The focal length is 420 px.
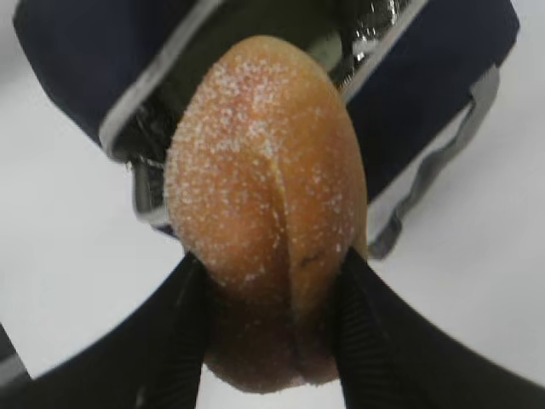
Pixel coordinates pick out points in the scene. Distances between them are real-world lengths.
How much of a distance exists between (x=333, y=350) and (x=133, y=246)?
0.997ft

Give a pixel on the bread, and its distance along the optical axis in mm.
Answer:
(268,187), 92 mm

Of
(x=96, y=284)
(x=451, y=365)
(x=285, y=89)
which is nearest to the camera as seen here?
(x=451, y=365)

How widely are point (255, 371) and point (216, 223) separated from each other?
43 millimetres

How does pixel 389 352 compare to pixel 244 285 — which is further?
pixel 244 285

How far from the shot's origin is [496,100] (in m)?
0.376

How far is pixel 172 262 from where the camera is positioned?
37.3 centimetres

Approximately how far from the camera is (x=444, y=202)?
362 mm

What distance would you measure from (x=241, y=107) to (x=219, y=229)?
2.9cm

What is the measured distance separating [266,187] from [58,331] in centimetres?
35.8

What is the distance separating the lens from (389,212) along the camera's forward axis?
1.182ft

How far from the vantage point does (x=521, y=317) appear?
0.336 m

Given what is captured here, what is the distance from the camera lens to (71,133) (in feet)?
1.339

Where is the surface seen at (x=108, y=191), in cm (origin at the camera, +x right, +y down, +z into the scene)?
(-15.5, 0.2, 39.3)

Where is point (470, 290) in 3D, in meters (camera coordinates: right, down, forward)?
(0.160, 0.083, 0.344)

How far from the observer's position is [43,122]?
413mm

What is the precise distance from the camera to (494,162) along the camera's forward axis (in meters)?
0.365

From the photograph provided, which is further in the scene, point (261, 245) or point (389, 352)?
point (261, 245)
